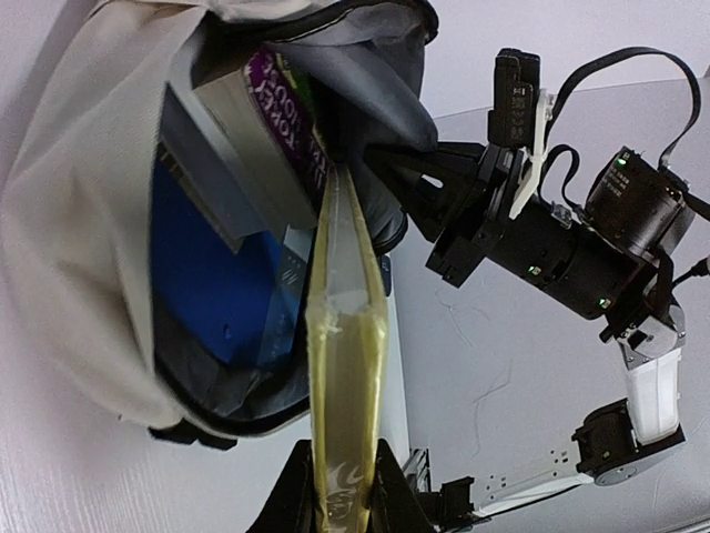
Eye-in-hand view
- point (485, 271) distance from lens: 75.3 cm
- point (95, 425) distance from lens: 15.8 cm
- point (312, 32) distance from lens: 16.4 cm
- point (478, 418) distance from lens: 69.9 cm
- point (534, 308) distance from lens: 70.0 cm
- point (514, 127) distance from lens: 17.9 cm
